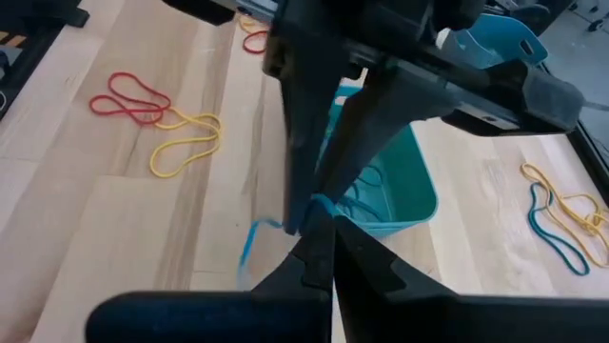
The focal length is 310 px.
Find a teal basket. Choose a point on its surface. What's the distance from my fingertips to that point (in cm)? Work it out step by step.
Where the fingertips would meet: at (334, 227), depth ≈ 10.9 cm
Teal basket: at (402, 199), depth ≈ 31.9 cm
Ahead = object depth − fingertip depth = 31.9 − 10.9 = 21.0 cm
Right of the fingertips ≈ 9.1 cm
Down from the fingertips ≈ 0.7 cm
Straight-line distance = √(ahead² + right² + down²) = √(21.0² + 9.1² + 0.7²) = 22.9 cm
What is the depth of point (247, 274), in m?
0.261
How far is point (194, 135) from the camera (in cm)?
31.7
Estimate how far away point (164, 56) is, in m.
0.360
